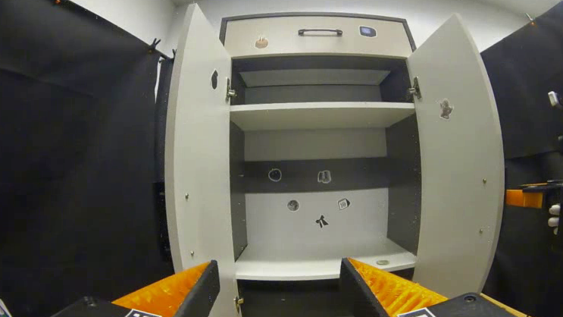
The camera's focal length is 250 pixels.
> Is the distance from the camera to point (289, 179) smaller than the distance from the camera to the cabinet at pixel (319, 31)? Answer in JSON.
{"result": false}
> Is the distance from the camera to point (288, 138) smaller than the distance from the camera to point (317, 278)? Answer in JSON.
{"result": false}
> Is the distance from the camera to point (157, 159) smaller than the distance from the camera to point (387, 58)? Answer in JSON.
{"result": false}
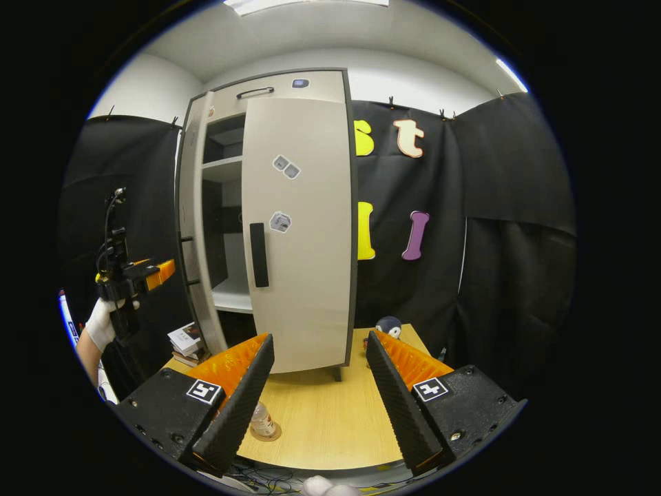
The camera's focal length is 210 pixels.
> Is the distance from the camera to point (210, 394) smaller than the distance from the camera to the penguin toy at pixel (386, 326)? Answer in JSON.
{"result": true}
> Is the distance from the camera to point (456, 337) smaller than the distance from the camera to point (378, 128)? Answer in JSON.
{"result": false}
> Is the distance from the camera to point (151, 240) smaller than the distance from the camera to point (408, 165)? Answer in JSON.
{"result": true}
